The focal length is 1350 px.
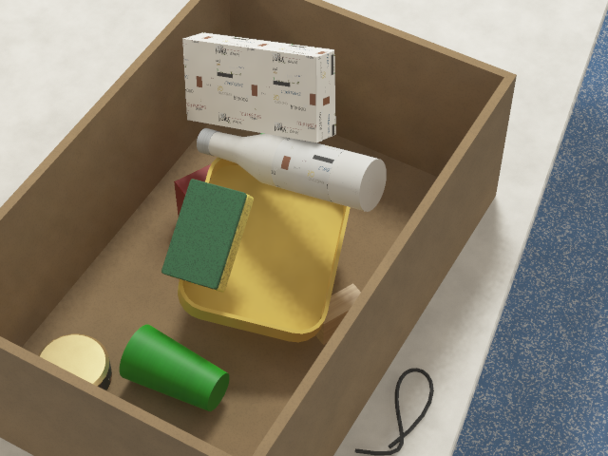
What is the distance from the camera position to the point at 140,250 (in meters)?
1.686

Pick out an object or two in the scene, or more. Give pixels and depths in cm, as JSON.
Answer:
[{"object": "sponge", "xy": [207, 235], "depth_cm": 149.9}]

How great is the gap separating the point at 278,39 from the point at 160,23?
28.4 cm

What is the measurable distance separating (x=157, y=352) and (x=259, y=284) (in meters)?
0.146

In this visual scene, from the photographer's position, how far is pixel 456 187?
60.04 inches

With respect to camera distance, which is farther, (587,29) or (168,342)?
(587,29)

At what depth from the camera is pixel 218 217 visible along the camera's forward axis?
4.915ft

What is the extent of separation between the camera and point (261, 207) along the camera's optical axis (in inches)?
63.33

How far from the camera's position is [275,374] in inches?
61.89

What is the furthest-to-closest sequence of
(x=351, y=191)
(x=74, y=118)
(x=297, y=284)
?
(x=74, y=118) → (x=297, y=284) → (x=351, y=191)

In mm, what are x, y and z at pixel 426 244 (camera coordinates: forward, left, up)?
(1503, -136, -19)

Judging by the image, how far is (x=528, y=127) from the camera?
1818mm

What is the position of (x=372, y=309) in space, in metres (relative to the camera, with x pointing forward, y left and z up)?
(1.404, -0.072, -0.084)

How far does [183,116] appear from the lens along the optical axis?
1.742 metres

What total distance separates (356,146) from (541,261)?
945mm

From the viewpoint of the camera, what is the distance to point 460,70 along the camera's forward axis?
1.599m

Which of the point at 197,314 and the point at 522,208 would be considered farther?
the point at 522,208

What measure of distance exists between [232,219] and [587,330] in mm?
1227
